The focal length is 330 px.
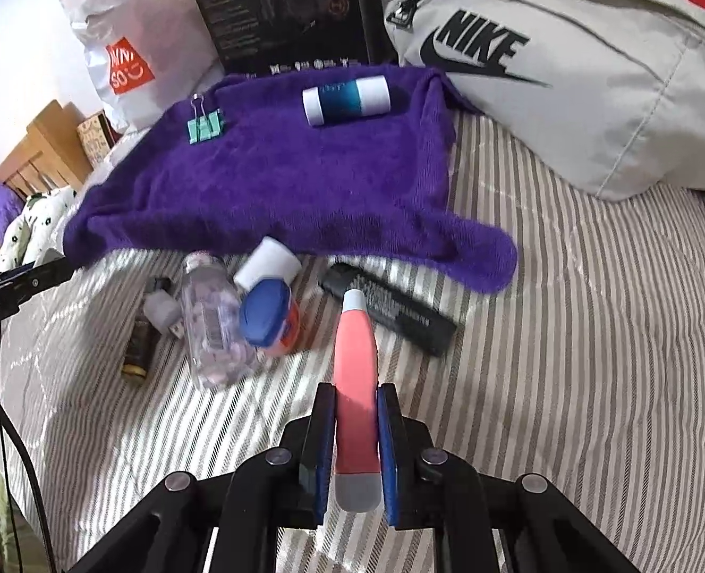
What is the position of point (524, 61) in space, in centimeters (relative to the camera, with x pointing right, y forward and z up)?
(12.1, 17.0, 16.4)

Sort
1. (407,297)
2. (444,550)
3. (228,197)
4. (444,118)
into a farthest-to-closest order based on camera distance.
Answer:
(228,197) > (444,118) > (407,297) > (444,550)

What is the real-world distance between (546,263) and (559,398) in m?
0.084

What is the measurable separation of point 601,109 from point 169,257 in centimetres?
33.0

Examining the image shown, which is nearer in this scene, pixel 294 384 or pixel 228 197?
pixel 294 384

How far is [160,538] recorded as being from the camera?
4.1 centimetres

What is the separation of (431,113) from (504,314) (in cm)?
15.5

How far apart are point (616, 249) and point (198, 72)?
520 millimetres

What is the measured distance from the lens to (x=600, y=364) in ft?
0.458

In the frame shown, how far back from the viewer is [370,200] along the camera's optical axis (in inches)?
8.53

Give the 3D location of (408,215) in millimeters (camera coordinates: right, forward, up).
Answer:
(28, 160, 36)

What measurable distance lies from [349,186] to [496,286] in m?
0.125

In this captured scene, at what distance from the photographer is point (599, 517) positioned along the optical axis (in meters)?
0.097

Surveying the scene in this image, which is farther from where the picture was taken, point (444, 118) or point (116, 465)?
point (444, 118)

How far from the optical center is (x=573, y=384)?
138 millimetres

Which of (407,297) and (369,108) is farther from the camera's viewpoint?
(369,108)

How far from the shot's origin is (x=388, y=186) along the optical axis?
0.722 feet

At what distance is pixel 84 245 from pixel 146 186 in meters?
0.092

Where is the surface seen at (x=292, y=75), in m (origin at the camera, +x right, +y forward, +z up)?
(-0.063, 0.292, 0.225)

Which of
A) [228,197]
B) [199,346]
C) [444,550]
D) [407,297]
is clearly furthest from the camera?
[228,197]

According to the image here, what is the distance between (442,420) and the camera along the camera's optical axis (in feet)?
0.471

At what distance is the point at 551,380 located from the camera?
0.465 feet

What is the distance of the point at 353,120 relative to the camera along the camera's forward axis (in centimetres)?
27.3
